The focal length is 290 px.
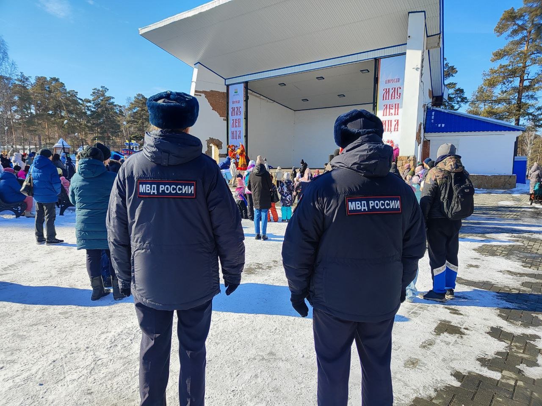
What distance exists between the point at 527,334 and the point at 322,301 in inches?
102

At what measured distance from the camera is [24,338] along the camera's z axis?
8.65 ft

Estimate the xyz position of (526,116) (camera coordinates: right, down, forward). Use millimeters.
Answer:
(21749, -7370, 24906)

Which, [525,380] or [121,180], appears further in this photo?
[525,380]

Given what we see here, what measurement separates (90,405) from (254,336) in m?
1.32

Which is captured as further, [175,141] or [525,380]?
[525,380]

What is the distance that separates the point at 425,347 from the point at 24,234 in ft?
24.9

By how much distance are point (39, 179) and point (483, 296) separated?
7.13m

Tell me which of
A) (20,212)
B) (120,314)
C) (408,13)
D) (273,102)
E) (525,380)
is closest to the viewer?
(525,380)

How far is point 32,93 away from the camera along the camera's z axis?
116ft

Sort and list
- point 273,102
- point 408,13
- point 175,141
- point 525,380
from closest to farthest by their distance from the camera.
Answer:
point 175,141, point 525,380, point 408,13, point 273,102

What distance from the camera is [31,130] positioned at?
116ft

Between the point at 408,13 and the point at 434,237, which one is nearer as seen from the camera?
the point at 434,237

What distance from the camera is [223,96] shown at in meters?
19.9

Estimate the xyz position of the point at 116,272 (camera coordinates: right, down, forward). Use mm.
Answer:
(-964, 432, 1828)

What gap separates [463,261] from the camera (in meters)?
4.97

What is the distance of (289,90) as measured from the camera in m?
22.9

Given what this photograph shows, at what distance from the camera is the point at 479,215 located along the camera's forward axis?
30.9 ft

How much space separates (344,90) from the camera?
74.4 ft

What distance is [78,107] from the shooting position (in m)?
37.8

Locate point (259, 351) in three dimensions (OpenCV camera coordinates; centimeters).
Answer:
(-10, 127, 249)

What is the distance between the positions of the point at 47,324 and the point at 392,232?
3310 mm

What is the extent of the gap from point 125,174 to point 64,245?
501 cm
